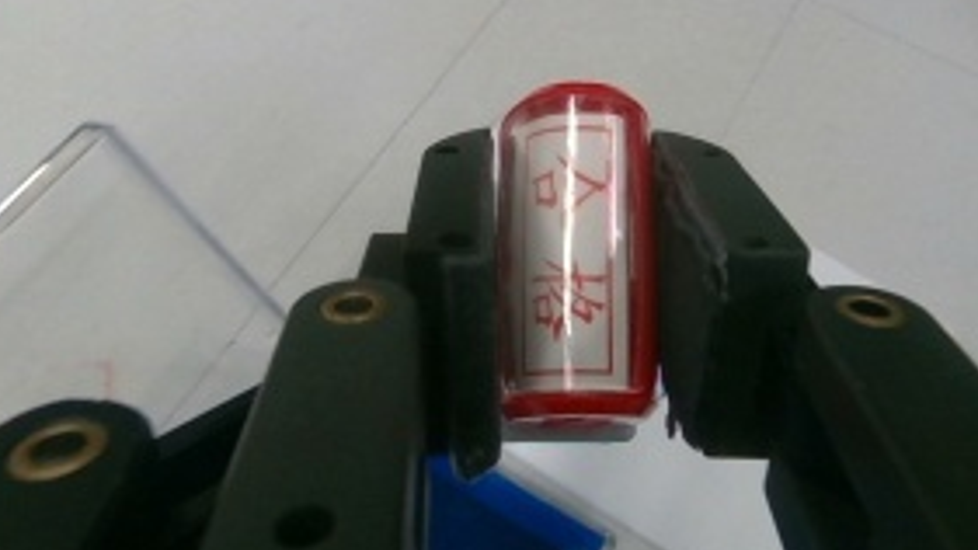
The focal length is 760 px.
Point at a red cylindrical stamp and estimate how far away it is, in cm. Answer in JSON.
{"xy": [576, 339], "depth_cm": 10.1}
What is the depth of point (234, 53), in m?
0.256
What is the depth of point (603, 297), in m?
0.102
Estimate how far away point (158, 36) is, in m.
0.258
